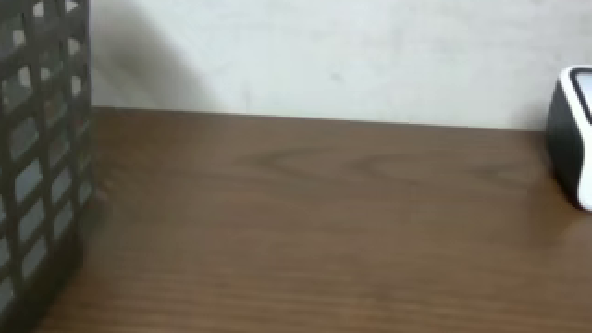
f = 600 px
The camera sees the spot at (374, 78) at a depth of 0.599 m.
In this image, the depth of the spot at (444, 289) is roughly 0.384 m.
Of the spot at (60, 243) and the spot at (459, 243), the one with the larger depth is the spot at (459, 243).
